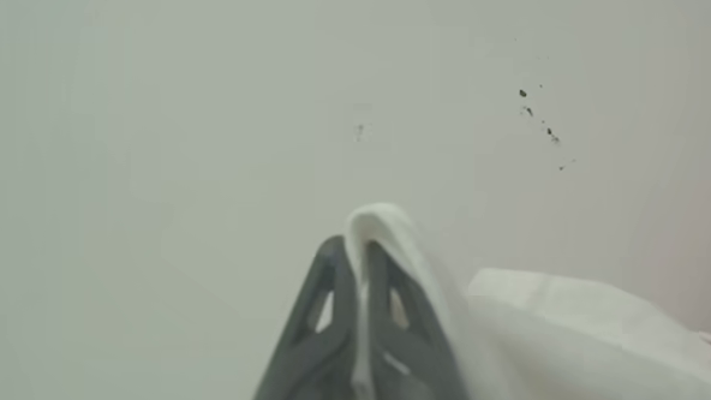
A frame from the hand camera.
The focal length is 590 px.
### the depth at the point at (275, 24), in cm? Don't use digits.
Thirty-eight centimetres

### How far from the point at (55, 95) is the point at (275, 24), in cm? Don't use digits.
Fourteen centimetres

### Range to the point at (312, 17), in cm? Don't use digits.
Thirty-eight centimetres

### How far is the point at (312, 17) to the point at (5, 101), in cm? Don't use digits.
Twenty centimetres

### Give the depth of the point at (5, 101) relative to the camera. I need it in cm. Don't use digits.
Thirty-eight centimetres

